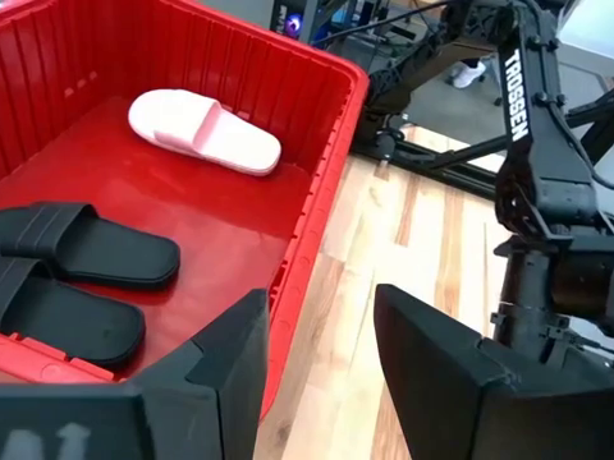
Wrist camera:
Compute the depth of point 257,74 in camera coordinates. 656 mm
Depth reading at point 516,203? 384 mm
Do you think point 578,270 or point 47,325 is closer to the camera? Point 578,270
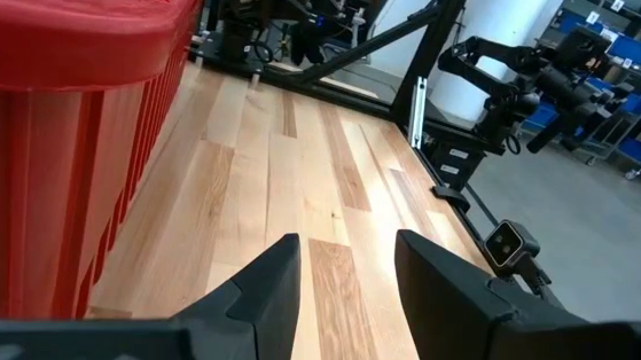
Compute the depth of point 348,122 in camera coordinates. 708 mm
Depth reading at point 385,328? 301 mm
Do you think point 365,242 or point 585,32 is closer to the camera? Point 365,242
